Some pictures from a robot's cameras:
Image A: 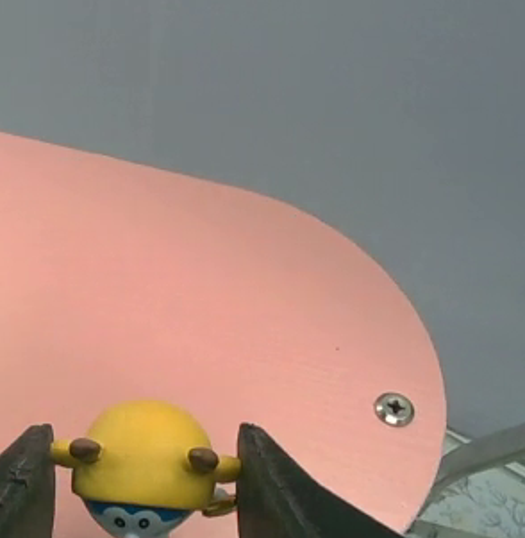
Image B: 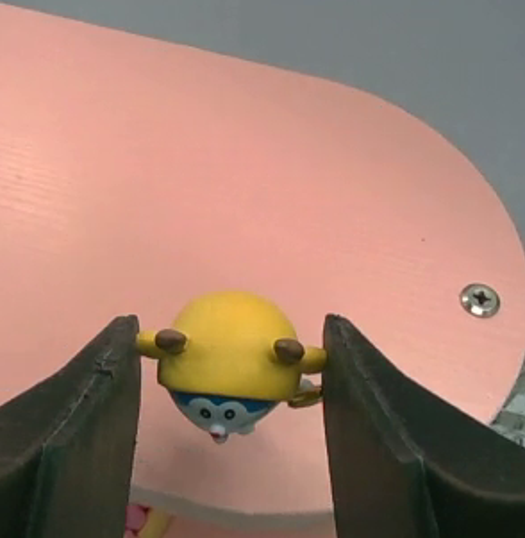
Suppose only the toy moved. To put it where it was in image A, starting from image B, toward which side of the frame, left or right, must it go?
left
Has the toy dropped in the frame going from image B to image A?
yes
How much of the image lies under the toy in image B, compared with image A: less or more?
more
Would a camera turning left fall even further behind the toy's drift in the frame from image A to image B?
yes
